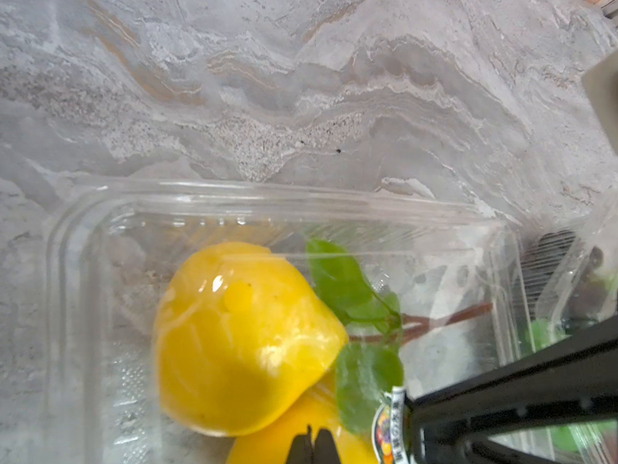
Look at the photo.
distance camera the spot at <504, 176>
29.5 cm
does the spot at <474, 311> exceed 50 cm in distance from the camera
no
Out of the spot at <70, 77> and the spot at <516, 153>, which is closer in?
the spot at <70, 77>
The spot at <524, 129> — depth?
32.5 cm
whats closer to the camera the spot at <68, 450> or the spot at <281, 181>
the spot at <68, 450>
